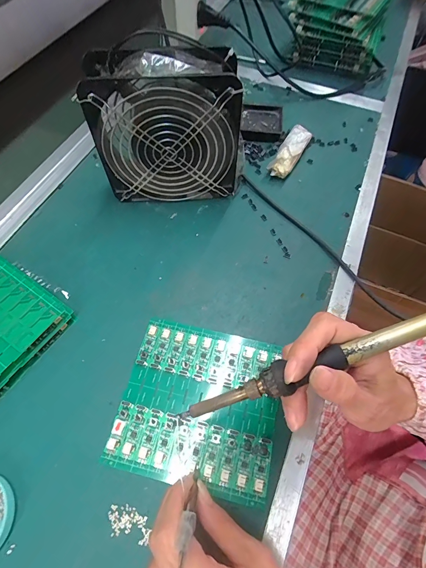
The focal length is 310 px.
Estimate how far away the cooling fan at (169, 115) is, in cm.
34.4
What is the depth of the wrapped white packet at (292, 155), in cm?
42.3
